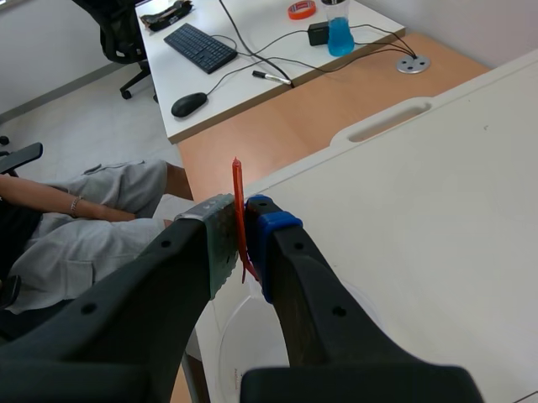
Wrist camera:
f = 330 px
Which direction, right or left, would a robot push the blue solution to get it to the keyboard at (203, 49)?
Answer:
left
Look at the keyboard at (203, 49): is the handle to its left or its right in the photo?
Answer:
right
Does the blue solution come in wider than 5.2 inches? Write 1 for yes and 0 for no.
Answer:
0
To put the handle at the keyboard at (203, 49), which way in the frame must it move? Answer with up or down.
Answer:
up
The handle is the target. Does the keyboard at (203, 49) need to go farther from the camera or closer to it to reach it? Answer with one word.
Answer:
closer
